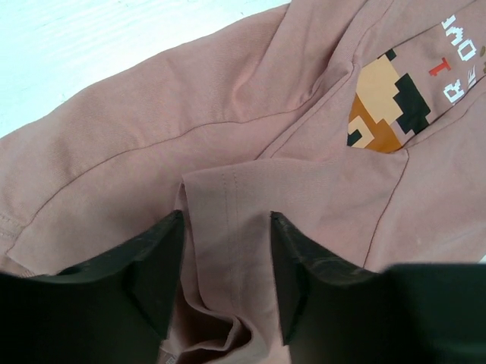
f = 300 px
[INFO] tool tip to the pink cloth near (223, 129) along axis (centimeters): 4.6
